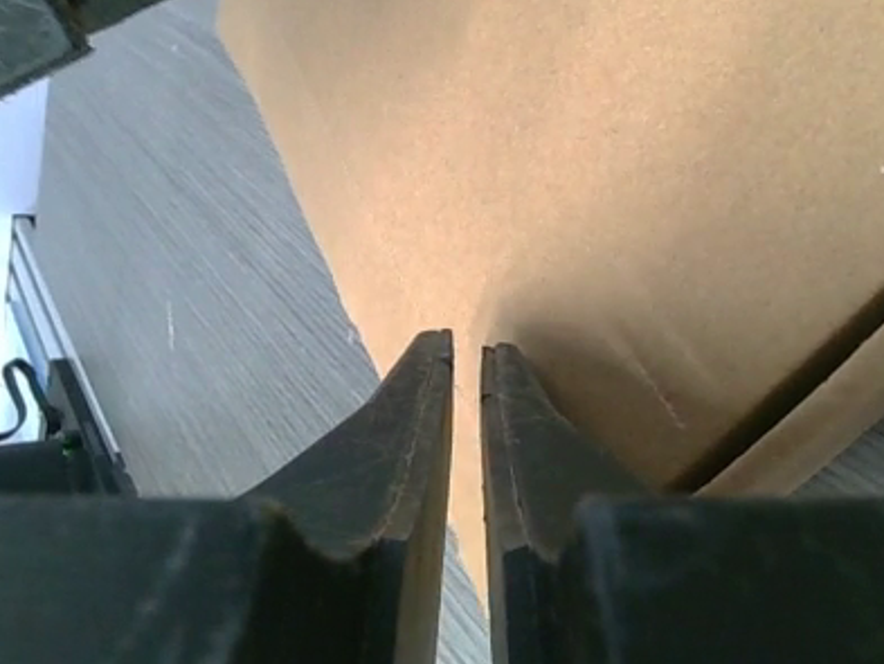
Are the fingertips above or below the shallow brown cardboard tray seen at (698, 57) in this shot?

In the shot, the fingertips are below the shallow brown cardboard tray seen at (698, 57).

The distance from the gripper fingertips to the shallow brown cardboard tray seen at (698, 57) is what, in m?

My estimate: 0.062 m.

